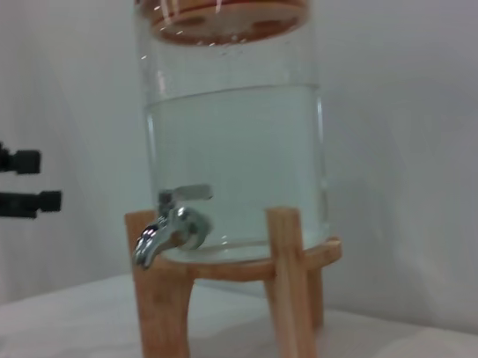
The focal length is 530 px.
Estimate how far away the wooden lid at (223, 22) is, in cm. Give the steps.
True span ≈ 12.1 cm
Endpoints: (150, 22), (303, 22)
Span in pixels = 303 - 150 = 153 px
Distance from the camera = focal length · true span / span in pixels = 530 · 12.1 / 153 = 41.9 cm
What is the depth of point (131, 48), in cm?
82.0
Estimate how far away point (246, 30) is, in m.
0.409
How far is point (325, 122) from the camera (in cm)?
59.9
